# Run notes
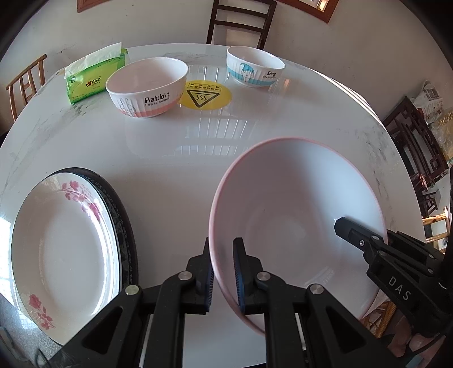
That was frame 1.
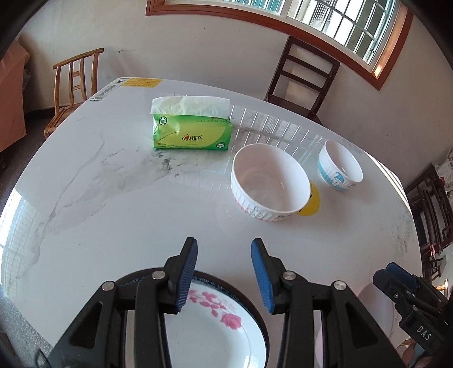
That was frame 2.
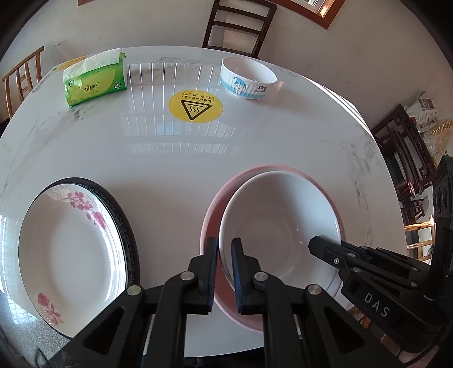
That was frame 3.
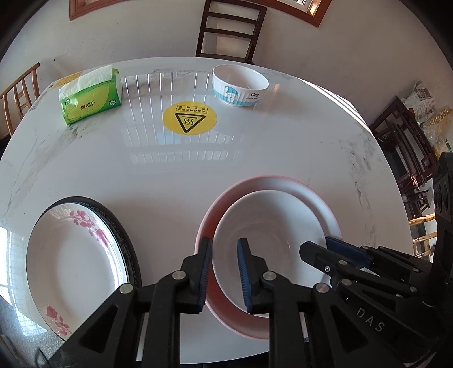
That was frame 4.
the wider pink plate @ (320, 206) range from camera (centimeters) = 16.0
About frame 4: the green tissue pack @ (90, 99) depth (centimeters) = 21.8
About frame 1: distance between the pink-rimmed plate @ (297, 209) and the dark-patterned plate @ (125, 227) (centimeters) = 16.0
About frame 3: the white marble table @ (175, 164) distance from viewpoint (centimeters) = 22.5
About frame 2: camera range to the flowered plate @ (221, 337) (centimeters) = 14.5
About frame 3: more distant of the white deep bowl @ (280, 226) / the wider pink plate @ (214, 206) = white deep bowl
